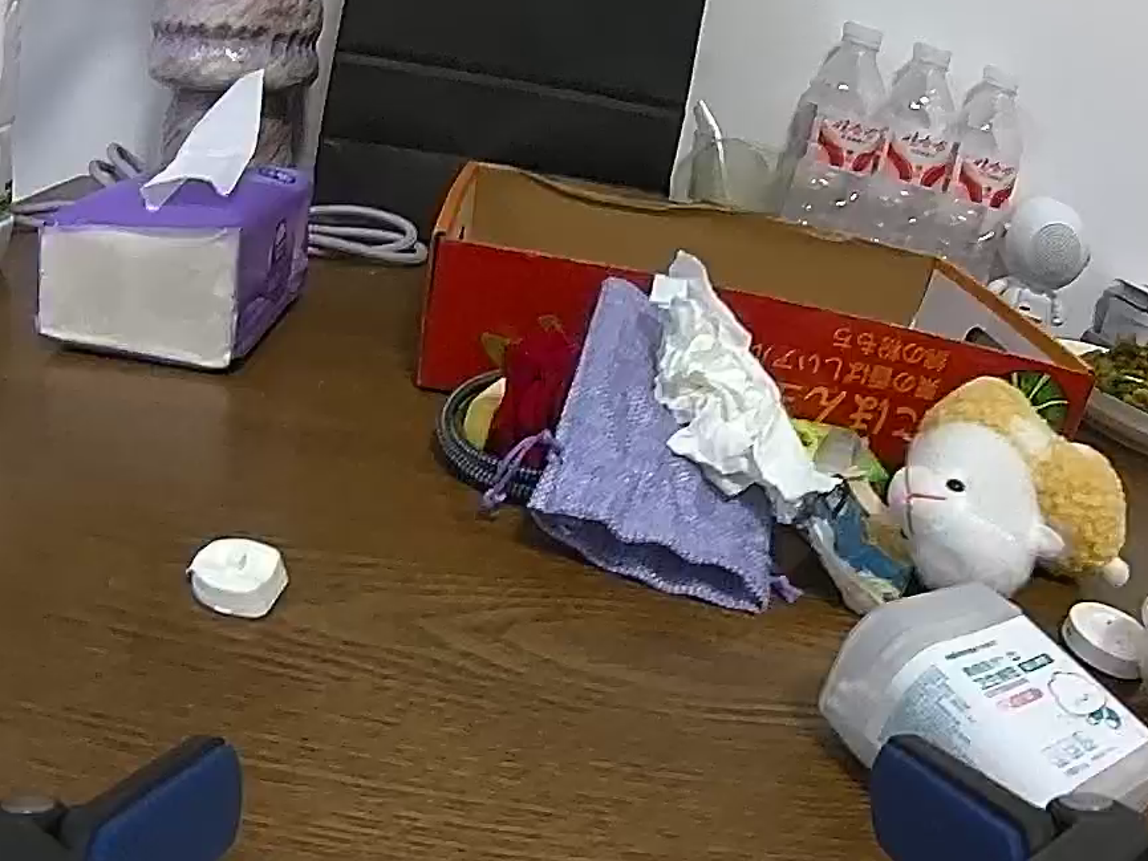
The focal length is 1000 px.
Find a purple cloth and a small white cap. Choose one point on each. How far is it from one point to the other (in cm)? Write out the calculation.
Purple cloth: at (632, 506), depth ~ 32.7 cm
Small white cap: at (234, 577), depth ~ 27.7 cm
Difference in the image plane ~ 12.0 cm
Depth difference = 32.7 - 27.7 = 5.0 cm
Straight-line distance = sqrt(difference in the image plane**2 + depth difference**2) = sqrt(12.0**2 + 5.0**2) = 13.0 cm
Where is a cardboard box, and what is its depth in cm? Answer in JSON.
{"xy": [868, 332], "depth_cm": 43.2}
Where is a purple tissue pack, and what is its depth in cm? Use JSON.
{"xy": [190, 279], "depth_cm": 40.2}
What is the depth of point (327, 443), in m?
0.382
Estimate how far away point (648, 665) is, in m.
0.292
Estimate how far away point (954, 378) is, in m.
0.443
